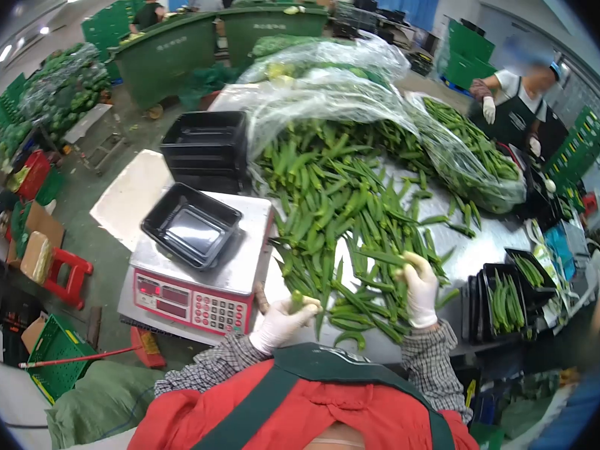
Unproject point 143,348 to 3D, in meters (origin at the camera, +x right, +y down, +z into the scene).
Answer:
(-0.949, 0.751, 1.011)

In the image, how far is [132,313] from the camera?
439mm

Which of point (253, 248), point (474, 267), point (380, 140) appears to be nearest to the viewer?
point (253, 248)

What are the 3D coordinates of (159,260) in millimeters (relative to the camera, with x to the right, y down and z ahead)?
(-299, 74, 420)

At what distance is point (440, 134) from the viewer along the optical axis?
0.657 m

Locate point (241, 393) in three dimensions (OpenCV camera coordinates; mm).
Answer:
(-58, 168, 179)

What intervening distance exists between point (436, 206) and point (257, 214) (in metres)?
0.590

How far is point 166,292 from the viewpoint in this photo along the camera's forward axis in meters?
0.431

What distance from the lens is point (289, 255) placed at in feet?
1.769

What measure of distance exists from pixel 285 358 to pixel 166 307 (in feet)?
1.130

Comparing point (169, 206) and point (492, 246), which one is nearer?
point (169, 206)

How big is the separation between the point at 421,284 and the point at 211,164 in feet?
1.714

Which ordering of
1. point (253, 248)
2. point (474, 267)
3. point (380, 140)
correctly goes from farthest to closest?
point (380, 140), point (474, 267), point (253, 248)

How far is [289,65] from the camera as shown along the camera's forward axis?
1.481 m

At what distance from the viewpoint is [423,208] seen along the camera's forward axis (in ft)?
2.199

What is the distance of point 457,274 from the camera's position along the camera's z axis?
1.880 ft

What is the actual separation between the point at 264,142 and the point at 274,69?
1.341m

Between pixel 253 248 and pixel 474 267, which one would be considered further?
pixel 474 267

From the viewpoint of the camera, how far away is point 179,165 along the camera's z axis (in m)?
0.521

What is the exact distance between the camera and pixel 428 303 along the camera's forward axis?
13.08 inches

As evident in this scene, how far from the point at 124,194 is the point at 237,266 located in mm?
796

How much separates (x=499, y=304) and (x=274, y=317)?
51.3cm
